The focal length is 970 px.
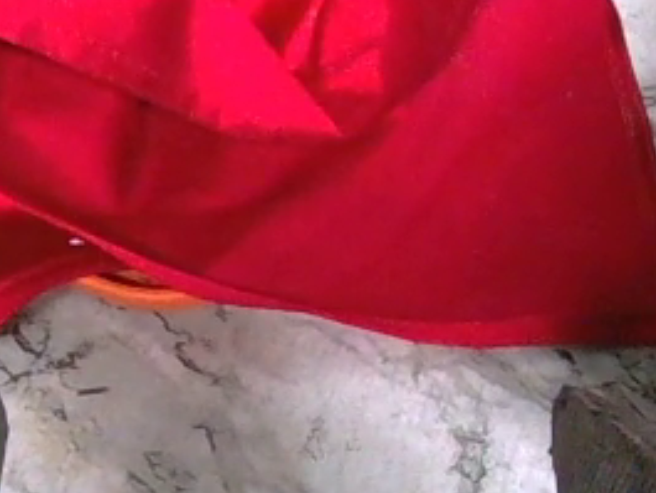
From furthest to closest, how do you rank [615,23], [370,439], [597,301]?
[615,23] → [597,301] → [370,439]

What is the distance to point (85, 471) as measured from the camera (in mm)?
221

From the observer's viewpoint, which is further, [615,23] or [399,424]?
[615,23]

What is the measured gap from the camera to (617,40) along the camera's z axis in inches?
12.44

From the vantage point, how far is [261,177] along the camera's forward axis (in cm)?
25.3

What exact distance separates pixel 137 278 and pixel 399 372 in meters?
0.070

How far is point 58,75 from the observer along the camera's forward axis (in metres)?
0.251

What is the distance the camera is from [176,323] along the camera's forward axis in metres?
0.246

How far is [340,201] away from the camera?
0.254 m

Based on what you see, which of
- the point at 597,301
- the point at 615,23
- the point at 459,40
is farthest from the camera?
the point at 615,23

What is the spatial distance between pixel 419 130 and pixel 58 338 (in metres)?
0.110

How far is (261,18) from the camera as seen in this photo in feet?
0.846

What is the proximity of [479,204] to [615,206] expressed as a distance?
4.0 centimetres

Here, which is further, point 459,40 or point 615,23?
point 615,23

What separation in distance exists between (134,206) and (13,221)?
0.111 ft

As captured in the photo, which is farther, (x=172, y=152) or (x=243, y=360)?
(x=172, y=152)

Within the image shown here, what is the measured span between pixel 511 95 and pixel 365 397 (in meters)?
0.104

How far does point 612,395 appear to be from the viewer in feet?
0.797

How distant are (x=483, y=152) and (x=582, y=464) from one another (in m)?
0.150

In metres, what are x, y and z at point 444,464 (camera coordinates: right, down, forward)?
(0.027, 0.052, 0.229)

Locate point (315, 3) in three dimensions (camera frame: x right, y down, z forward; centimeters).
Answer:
(-0.3, -6.3, 25.5)

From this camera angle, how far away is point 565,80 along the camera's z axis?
11.69 inches

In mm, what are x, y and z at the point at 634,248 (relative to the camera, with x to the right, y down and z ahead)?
(82, 1, 265)
